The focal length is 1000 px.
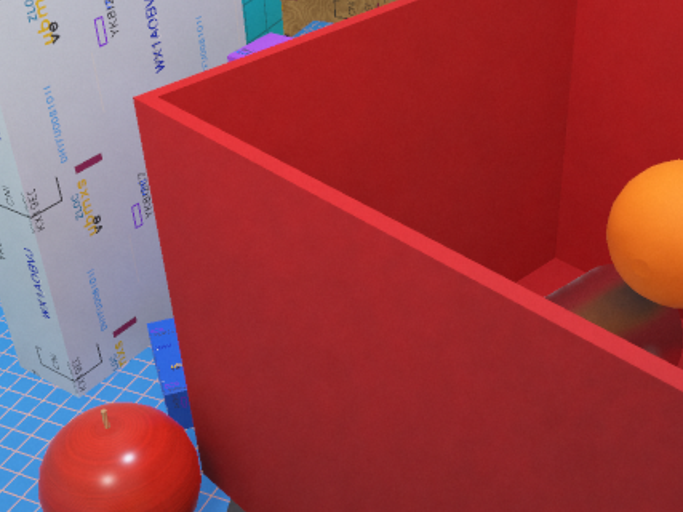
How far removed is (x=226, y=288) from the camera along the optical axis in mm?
424

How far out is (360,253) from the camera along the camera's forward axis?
0.34 m

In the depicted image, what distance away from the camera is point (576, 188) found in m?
0.65

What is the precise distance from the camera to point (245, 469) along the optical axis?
0.49 metres

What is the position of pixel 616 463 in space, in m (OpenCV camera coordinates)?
(0.078, 0.059, 0.280)

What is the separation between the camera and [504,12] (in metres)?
0.55

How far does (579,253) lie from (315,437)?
0.31m

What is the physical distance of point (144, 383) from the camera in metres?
0.60

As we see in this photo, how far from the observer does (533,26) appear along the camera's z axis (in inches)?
22.43

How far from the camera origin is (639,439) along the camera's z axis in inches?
10.61

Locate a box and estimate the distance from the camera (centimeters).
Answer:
[59,85], 51.7 centimeters

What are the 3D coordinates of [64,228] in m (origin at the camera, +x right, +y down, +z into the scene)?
(-0.151, -0.015, 0.548)
